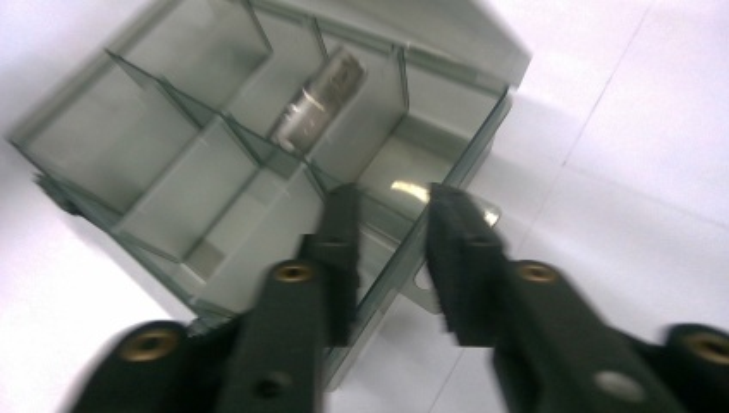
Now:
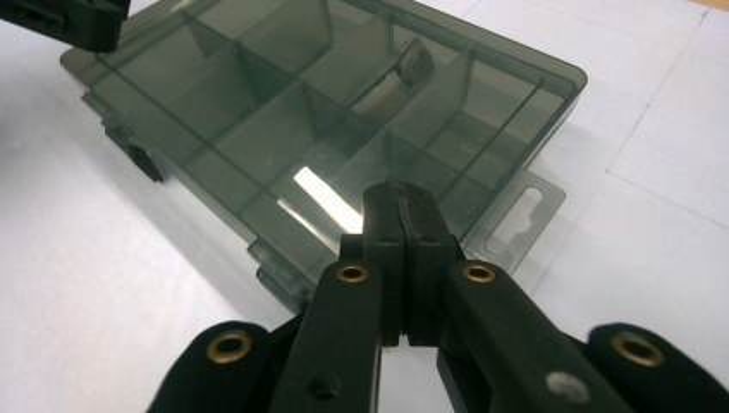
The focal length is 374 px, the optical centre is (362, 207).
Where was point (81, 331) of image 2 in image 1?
[53, 389]
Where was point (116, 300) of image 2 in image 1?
[82, 354]
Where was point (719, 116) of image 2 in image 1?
[689, 81]
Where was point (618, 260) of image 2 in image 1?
[575, 263]
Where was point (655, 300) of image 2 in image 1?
[615, 304]
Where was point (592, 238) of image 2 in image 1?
[548, 241]
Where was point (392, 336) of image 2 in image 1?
on the gripper
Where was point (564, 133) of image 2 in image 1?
[518, 123]
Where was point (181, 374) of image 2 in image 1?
on the gripper
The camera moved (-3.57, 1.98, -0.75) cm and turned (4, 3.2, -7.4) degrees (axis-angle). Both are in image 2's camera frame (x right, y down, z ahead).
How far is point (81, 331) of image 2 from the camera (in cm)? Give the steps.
Match in image 1: (53, 389)
Lens distortion: small
Corrected for the turn = (53, 389) rotated by (-4, -3.2, 7.4) degrees = (-21, 386)
Disparity in x = -21 − 81 = -102 px
Pixels from centre = -21 − 362 = -383 px
Depth = (focal length × move right − pixels from centre × move ahead) ÷ disparity = (374 × (-3.57) − (-383) × (-0.75)) ÷ (-102) = (-1335.18 − 287.25) ÷ (-102) = -1622.43 ÷ (-102) = 15.9 cm
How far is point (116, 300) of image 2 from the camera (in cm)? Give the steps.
Match in image 1: (82, 354)
Lens distortion: small
Corrected for the turn = (82, 354) rotated by (-4, -3.2, 7.4) degrees = (19, 351)
Disparity in x = 19 − 116 = -97 px
Pixels from centre = 19 − 362 = -343 px
Depth = (focal length × move right − pixels from centre × move ahead) ÷ disparity = (374 × (-3.57) − (-343) × (-0.75)) ÷ (-97) = (-1335.18 − 257.25) ÷ (-97) = -1592.43 ÷ (-97) = 16.4 cm
